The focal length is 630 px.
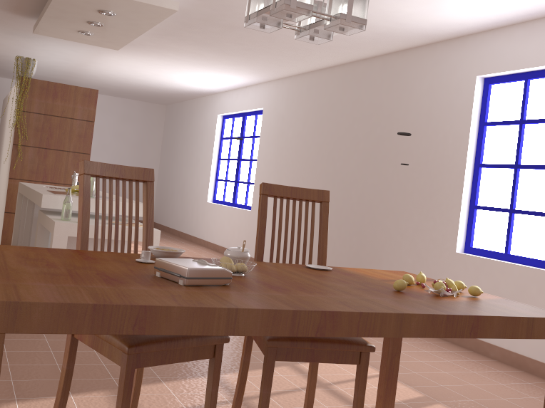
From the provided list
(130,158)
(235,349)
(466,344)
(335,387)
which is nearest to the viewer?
(335,387)

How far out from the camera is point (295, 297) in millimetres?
1799

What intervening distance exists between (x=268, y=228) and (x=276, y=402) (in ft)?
16.7

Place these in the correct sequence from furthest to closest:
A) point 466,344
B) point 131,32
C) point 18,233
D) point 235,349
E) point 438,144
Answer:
point 18,233
point 131,32
point 438,144
point 466,344
point 235,349

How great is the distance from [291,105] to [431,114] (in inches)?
105

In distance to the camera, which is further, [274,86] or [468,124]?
[274,86]

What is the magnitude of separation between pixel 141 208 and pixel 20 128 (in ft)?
10.4

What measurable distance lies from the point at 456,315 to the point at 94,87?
10.5 meters

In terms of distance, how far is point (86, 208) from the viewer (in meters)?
2.40

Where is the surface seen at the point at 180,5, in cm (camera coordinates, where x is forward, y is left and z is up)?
(530, 78, 169)

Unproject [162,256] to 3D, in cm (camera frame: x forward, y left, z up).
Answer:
(224, 39, -19)

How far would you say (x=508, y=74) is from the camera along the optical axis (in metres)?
4.92

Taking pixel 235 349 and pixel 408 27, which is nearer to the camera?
pixel 235 349

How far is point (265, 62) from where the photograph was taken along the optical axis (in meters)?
7.30

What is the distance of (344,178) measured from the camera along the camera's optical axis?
670cm

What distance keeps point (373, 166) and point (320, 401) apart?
340 centimetres

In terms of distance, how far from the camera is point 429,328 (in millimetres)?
1803

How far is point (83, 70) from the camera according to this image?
952 cm

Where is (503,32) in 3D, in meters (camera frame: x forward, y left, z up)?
(4.90, -1.78, 1.33)

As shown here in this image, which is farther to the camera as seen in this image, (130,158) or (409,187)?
(130,158)

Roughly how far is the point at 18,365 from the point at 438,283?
2157 mm

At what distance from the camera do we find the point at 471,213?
5.15 metres

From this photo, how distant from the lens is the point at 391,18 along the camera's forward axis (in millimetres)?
5007
